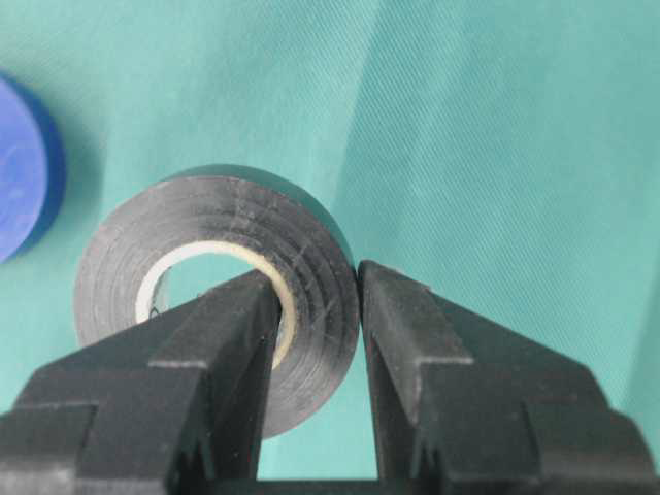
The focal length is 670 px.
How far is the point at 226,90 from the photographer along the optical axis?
219 millimetres

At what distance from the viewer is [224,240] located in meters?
0.14

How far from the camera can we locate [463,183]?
23.0 centimetres

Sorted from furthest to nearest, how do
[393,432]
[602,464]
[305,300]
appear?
[305,300]
[393,432]
[602,464]

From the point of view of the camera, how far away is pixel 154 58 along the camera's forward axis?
21.6 cm

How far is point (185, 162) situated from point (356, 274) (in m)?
0.10

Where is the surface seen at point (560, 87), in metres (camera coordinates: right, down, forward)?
(0.079, -0.057, 0.224)

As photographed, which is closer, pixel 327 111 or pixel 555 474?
pixel 555 474

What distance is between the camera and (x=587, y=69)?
0.22m

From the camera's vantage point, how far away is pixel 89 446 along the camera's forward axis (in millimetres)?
79

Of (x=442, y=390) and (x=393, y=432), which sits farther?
(x=393, y=432)

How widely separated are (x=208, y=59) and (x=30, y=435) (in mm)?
162

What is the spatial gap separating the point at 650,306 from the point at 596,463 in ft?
0.63

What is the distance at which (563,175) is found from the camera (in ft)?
0.76

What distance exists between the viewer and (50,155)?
213 mm

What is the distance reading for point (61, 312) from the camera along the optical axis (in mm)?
235

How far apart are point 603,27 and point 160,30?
5.69 inches

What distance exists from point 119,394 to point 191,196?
59mm

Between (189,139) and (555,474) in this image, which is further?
(189,139)

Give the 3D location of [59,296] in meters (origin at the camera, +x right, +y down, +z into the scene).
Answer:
(-0.093, 0.014, 0.233)

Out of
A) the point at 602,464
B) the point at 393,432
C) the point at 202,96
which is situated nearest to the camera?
the point at 602,464

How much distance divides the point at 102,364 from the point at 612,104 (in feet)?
0.65

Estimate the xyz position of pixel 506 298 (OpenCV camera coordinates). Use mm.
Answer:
(65, 15, 240)
